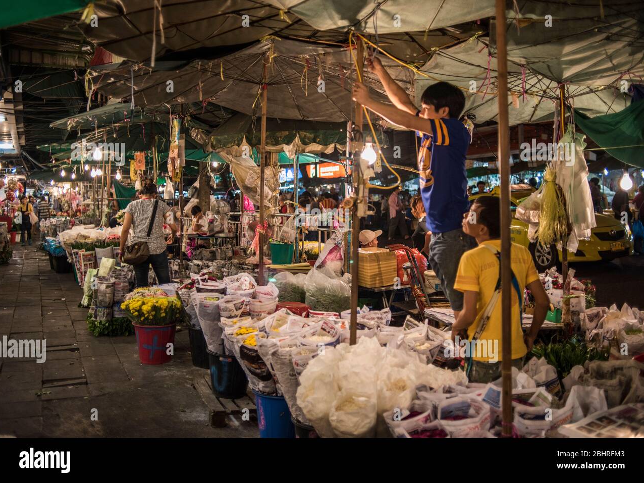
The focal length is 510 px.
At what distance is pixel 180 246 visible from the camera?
367 inches

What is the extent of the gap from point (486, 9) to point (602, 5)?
85cm

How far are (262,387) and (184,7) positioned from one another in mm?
3112

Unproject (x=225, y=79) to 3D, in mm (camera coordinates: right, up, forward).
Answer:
(-1308, 2206, 6942)

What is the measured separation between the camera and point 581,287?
6.02 meters

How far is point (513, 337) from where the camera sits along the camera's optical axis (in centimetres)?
330

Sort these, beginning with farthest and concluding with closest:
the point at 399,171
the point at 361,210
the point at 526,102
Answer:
the point at 399,171, the point at 526,102, the point at 361,210

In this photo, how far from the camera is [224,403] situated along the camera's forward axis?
507cm

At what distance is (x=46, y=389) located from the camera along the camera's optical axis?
17.8 ft

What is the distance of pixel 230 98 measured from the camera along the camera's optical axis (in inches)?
326

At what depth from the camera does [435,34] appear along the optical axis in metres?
5.20

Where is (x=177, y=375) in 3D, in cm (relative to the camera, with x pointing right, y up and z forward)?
(-168, -156, 592)

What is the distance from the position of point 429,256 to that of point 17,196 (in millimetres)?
40125

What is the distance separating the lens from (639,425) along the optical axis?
2658 millimetres

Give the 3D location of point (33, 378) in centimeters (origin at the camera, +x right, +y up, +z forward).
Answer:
(-327, -155, 578)

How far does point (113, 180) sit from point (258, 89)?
17.2 metres

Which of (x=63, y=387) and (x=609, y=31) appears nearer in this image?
(x=609, y=31)

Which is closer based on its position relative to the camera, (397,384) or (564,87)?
(397,384)

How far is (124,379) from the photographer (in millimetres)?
5774

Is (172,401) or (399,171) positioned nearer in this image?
(172,401)

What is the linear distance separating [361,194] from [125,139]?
12742 millimetres

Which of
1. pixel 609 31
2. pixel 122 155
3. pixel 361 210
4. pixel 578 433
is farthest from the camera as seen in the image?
pixel 122 155

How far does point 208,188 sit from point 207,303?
40.3 feet
